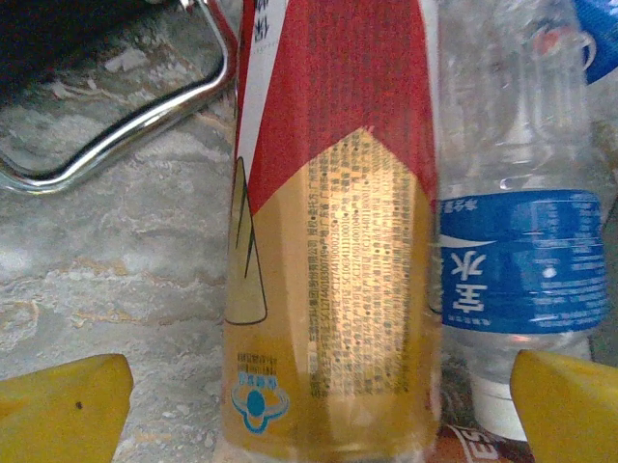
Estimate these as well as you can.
What's the spacing between the jaw tips and the amber bottle at column 328, row 289?
[A] 0.021 meters
[B] 0.037 meters
A
